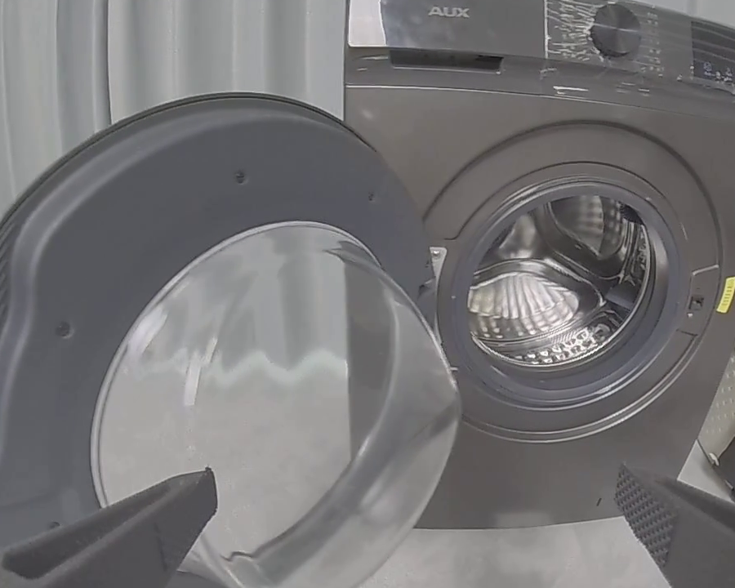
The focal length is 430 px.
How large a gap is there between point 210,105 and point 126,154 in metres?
0.06

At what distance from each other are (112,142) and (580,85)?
1.466 feet

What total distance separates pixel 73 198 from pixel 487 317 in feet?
2.42

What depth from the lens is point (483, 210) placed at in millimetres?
482

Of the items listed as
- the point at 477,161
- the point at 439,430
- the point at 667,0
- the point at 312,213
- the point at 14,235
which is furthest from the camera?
the point at 667,0

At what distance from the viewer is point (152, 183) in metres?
0.21

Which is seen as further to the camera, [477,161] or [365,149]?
[477,161]

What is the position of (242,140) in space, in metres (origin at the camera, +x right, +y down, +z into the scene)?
(-0.076, -0.091, 0.242)

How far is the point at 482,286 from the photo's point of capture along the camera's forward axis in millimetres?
811

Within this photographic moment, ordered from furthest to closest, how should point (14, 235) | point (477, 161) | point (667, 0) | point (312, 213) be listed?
point (667, 0) > point (477, 161) > point (312, 213) > point (14, 235)

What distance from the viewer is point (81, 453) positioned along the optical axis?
0.21 metres

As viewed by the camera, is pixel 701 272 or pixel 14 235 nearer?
pixel 14 235

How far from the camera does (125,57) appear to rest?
0.86 m

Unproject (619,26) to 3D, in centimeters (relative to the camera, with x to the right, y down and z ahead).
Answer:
(27.0, -28.9, 35.9)

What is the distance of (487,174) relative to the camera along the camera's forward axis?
0.46m

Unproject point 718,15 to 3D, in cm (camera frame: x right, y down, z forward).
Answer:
(92.8, -73.9, 76.1)

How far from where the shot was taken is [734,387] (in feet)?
2.30

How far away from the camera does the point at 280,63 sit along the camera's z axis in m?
0.90

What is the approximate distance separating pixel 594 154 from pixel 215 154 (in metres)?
0.42

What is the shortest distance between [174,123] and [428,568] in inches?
29.11

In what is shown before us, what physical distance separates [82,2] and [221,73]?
42.2 centimetres

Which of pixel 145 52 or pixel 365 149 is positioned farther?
pixel 145 52

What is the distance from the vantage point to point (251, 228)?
0.878 ft
